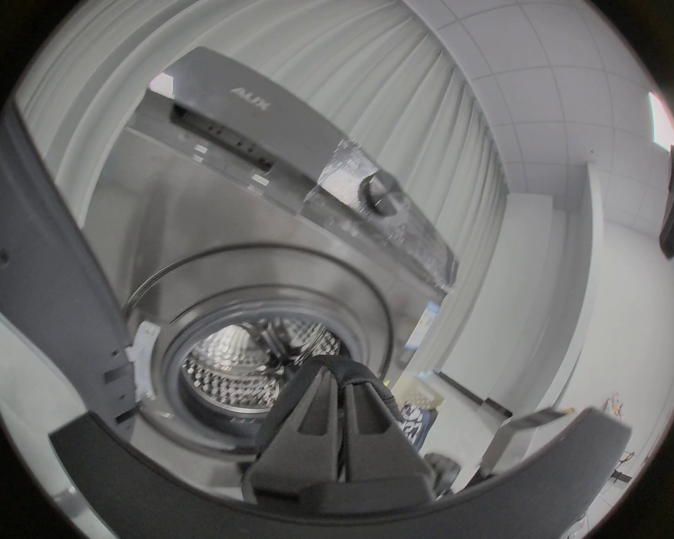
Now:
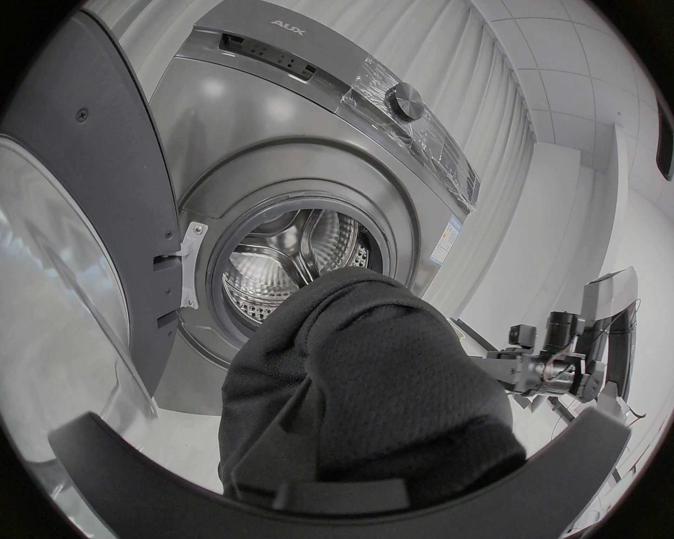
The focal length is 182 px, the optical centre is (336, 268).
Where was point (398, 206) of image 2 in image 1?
[370, 304]
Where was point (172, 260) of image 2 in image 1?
[122, 369]
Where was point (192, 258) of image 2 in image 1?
[145, 357]
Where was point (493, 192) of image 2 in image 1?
[470, 248]
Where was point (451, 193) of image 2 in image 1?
[429, 282]
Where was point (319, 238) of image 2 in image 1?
hidden
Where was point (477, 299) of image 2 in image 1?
[459, 352]
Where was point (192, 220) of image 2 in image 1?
[143, 320]
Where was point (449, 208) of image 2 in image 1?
[426, 296]
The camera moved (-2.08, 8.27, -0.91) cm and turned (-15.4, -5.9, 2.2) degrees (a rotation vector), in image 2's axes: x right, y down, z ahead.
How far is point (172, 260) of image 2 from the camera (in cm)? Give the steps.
Same point in image 1: (122, 369)
Lens distortion: too large to triangulate
Depth by eye ≈ 15.5 cm
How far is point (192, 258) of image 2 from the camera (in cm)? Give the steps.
Same point in image 1: (145, 357)
Lens distortion: too large to triangulate
Depth by eye ≈ 20.0 cm
